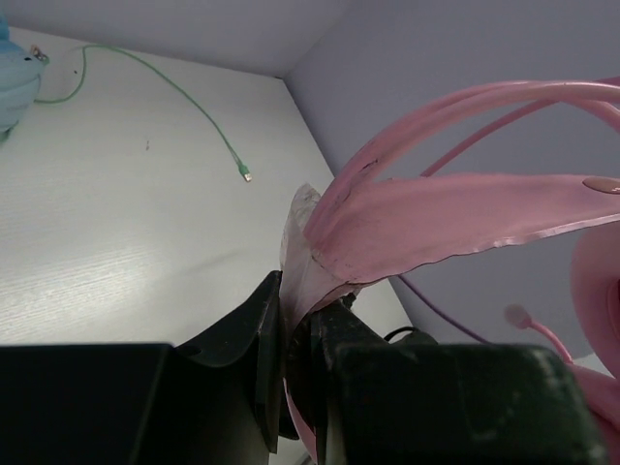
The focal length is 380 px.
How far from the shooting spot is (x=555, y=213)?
113mm

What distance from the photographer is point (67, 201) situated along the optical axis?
17.88 inches

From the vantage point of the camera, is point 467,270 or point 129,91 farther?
point 467,270

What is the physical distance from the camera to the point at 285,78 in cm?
95.7

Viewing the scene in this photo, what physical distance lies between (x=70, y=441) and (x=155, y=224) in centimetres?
53.7

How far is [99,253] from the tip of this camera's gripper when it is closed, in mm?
396

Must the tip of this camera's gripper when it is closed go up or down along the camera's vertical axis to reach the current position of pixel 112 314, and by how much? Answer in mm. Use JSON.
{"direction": "down", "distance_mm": 72}

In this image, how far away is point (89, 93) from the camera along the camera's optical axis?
539 millimetres

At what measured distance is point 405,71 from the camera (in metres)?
0.786

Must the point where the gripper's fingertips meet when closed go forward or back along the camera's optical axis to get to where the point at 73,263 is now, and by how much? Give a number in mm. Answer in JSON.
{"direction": "forward", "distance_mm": 280}

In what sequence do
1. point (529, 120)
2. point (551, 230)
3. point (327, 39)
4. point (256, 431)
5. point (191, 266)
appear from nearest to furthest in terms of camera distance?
point (256, 431) → point (551, 230) → point (191, 266) → point (529, 120) → point (327, 39)

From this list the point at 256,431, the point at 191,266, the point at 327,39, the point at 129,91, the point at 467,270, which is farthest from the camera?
the point at 327,39

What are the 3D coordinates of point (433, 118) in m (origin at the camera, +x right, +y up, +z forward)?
(0.038, 0.037, 0.118)

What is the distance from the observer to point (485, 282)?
77.9 centimetres

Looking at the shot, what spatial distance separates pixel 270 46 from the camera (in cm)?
81.6

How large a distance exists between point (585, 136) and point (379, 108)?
39.0 cm

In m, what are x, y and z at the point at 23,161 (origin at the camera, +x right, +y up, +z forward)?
(-0.338, 0.090, 0.438)

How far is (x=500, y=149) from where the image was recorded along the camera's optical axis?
717mm

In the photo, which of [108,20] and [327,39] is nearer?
[108,20]

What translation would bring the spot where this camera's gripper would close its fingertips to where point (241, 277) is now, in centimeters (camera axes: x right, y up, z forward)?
(-10.5, -4.5, 44.3)

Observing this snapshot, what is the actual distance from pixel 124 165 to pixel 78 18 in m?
0.226

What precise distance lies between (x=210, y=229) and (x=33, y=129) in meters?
0.255

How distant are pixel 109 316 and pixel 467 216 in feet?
1.429

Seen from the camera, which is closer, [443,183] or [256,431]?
[256,431]

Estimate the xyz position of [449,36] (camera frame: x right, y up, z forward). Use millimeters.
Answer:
(264, 388, 723)

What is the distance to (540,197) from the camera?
0.118m

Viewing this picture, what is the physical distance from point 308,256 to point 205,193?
0.536 metres
